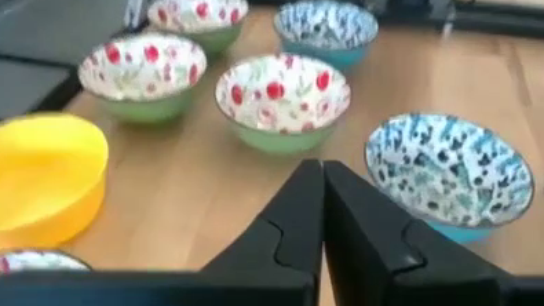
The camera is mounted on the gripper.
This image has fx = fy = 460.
viewer distance to the yellow bowl at (18, 182):
36.7 centimeters.
the patterned bowl at (281, 93)_width:
11.7 centimeters.
